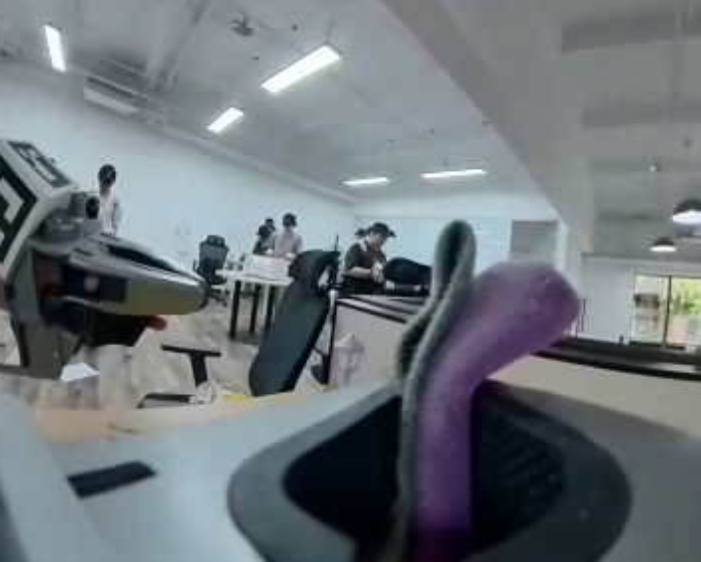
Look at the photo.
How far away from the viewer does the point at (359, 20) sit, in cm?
242.3 cm
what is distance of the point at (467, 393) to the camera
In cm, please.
8.4 cm
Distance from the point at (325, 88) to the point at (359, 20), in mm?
1363 mm
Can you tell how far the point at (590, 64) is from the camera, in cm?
196.3 cm
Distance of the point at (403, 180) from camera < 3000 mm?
no
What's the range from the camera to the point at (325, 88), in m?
3.725 m
